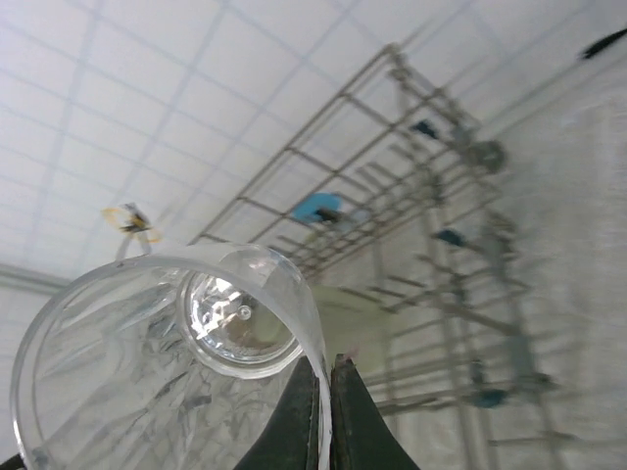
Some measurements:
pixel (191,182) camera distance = 0.548 meters.
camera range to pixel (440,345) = 0.366 meters.
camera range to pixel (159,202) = 0.589 meters.
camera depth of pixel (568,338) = 0.283 meters.
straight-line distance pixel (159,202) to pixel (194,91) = 0.231 meters.
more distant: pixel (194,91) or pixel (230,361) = Pixel (194,91).
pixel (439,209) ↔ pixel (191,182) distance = 0.342 meters.
